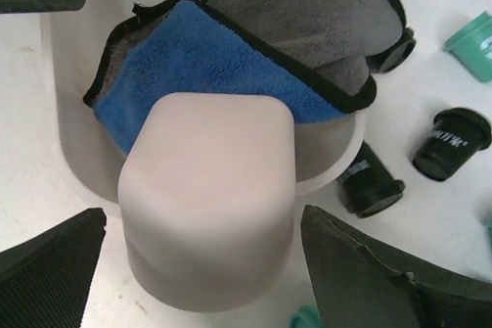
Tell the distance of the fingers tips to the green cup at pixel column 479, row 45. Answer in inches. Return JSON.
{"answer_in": 10.2}

